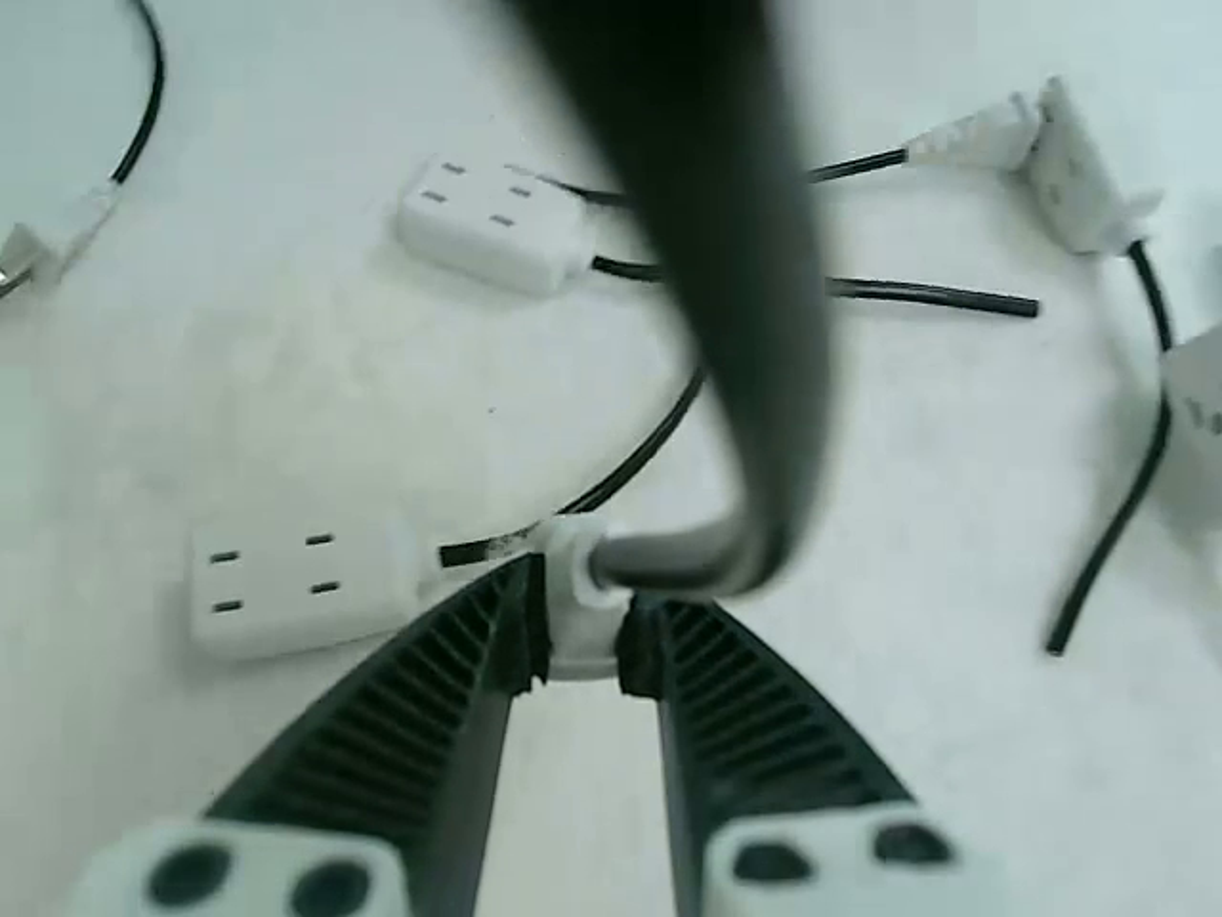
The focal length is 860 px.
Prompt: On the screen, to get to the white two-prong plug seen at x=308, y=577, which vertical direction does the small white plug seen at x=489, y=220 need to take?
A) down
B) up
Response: A) down

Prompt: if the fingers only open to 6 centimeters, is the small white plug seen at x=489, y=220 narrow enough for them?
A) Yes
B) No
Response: A) Yes

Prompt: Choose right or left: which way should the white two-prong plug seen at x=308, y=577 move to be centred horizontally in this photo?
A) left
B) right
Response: B) right

